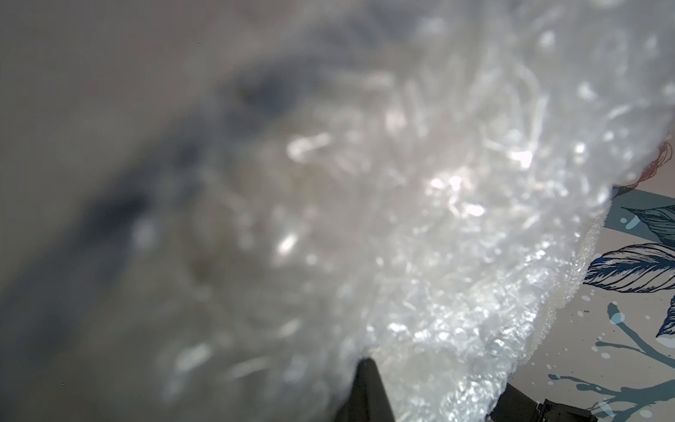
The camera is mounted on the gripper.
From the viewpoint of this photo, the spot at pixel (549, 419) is 41.3 centimetres away.
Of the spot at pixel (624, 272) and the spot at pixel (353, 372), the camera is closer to the spot at pixel (353, 372).
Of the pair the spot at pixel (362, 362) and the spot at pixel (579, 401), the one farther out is the spot at pixel (579, 401).
